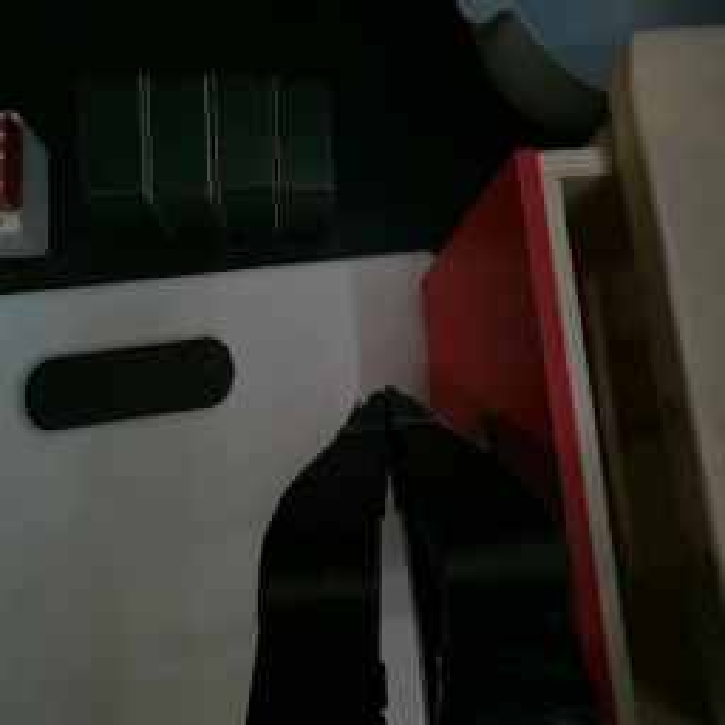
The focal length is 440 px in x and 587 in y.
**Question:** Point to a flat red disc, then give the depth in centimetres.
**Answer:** Can't see any flat red disc

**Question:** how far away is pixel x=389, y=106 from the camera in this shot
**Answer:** 21.2 cm

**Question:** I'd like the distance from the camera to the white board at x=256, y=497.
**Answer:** 18.1 cm

